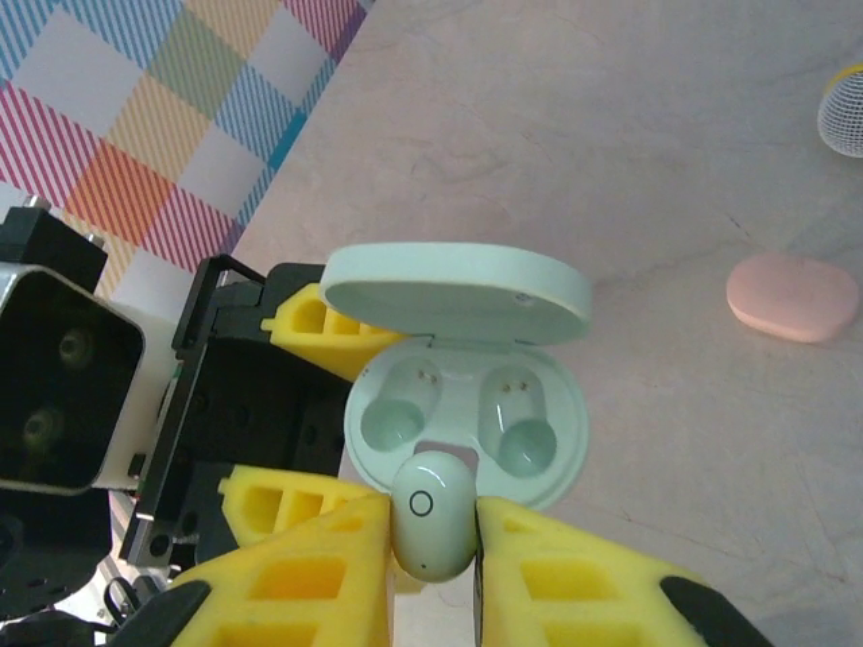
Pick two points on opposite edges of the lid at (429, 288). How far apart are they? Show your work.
Real size ≈ 5.4 cm
Endpoints: (321, 280), (590, 300)
Apparent size = √((590 - 321)² + (300 - 280)²) = 270 px
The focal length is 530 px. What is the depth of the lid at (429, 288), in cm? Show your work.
Distance from the camera = focal length · real size / apparent size = 530 · 5.4 / 270 = 10.6 cm
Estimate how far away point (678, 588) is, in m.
0.06
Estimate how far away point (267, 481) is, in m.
0.13
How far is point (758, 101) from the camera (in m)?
0.35
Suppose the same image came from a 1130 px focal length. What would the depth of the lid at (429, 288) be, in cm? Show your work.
Distance from the camera = focal length · real size / apparent size = 1130 · 5.4 / 270 = 22.6 cm
